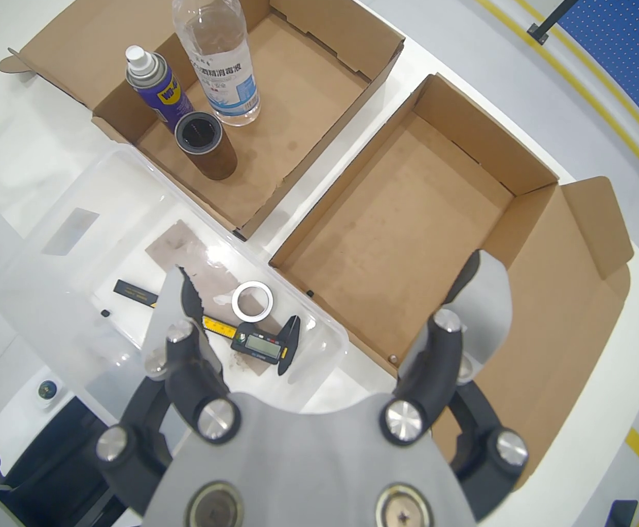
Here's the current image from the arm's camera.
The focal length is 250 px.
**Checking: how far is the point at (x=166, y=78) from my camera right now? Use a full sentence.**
The point at (x=166, y=78) lies at roughly 9.0 in from the camera.

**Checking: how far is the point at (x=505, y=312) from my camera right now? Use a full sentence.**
The point at (x=505, y=312) lies at roughly 3.2 in from the camera.

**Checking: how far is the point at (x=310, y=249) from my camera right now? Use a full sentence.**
The point at (x=310, y=249) lies at roughly 12.8 in from the camera.

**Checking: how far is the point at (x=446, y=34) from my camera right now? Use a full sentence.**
The point at (x=446, y=34) lies at roughly 53.4 in from the camera.

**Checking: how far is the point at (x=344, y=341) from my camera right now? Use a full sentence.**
The point at (x=344, y=341) lies at roughly 8.8 in from the camera.

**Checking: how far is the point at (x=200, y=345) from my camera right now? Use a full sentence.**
The point at (x=200, y=345) lies at roughly 3.2 in from the camera.

